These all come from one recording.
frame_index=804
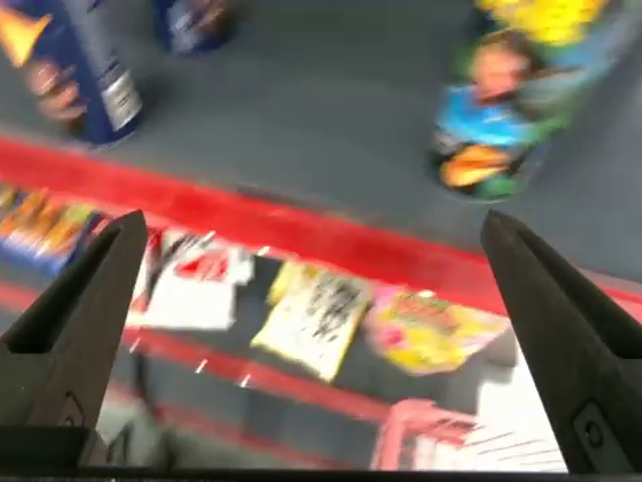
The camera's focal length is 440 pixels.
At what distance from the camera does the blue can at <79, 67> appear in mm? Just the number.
251

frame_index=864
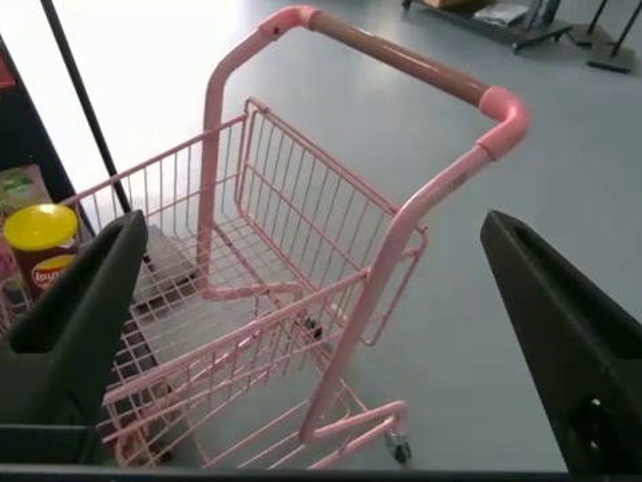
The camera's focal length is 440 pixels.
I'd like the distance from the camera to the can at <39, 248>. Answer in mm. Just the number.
408

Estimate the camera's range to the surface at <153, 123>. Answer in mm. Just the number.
2064

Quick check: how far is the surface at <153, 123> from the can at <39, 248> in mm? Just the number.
1832

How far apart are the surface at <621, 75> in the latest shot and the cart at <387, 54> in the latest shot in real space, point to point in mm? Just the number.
2581

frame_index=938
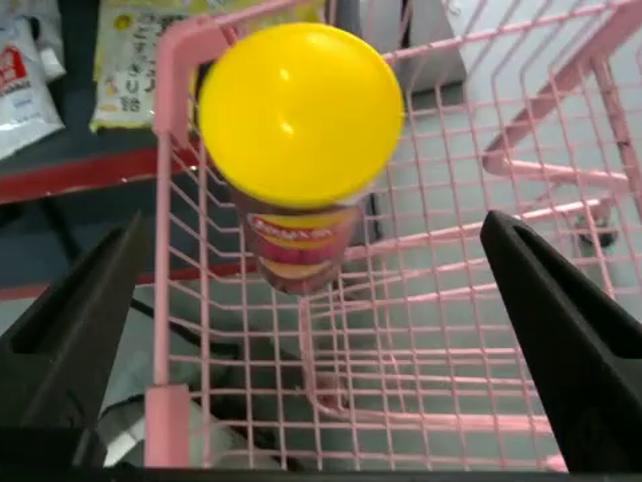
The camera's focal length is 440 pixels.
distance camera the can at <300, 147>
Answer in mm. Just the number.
140

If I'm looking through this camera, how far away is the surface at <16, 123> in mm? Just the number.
514

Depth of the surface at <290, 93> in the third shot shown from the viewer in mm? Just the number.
141

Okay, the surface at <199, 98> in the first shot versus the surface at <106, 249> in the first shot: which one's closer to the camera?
surface at <106, 249> in the first shot

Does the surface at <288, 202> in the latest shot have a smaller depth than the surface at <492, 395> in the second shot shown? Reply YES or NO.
YES

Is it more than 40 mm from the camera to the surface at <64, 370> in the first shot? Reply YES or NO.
YES

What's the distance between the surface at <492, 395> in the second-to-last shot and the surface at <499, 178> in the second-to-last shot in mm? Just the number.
966

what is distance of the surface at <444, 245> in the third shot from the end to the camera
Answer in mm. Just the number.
288

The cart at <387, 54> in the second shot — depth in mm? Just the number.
574

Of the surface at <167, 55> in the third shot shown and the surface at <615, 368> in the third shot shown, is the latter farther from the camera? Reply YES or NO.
NO

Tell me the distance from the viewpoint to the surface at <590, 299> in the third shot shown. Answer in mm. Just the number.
99

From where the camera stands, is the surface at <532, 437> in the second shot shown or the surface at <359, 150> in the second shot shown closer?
surface at <532, 437> in the second shot shown

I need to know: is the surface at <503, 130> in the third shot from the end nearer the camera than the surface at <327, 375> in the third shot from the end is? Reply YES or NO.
YES

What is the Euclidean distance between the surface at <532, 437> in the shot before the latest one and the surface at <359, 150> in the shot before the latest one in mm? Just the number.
1242

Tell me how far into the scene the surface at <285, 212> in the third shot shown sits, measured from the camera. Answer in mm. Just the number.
155

